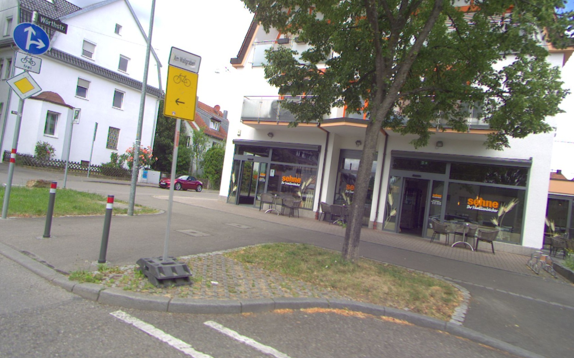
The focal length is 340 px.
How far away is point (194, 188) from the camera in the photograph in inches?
1093

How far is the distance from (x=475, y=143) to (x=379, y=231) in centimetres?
456

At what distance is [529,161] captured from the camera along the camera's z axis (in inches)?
427

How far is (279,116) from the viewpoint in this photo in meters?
14.4

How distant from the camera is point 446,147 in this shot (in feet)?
40.3

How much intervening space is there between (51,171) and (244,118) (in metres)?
15.5

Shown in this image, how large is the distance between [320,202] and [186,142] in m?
28.3

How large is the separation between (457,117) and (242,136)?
36.5 ft

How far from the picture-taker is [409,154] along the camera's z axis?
12.6 metres

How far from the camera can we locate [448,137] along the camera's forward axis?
1206 centimetres

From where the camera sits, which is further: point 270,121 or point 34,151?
point 34,151

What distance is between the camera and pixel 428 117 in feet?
27.5

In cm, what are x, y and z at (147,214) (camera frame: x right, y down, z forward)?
(-400, 98, 984)

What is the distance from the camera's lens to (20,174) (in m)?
19.4

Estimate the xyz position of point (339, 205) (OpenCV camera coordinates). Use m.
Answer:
(2.10, 1.03, 13.32)

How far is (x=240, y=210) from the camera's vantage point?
1386cm

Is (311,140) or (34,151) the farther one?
(34,151)

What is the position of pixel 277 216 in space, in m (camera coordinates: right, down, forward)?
(-0.38, 1.45, 13.73)

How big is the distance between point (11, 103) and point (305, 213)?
21.4m

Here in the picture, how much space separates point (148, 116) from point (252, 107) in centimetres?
1973

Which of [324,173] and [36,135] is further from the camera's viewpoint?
[36,135]

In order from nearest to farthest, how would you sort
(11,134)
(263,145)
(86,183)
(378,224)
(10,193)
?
1. (10,193)
2. (378,224)
3. (263,145)
4. (86,183)
5. (11,134)

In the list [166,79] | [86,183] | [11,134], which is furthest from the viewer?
[11,134]
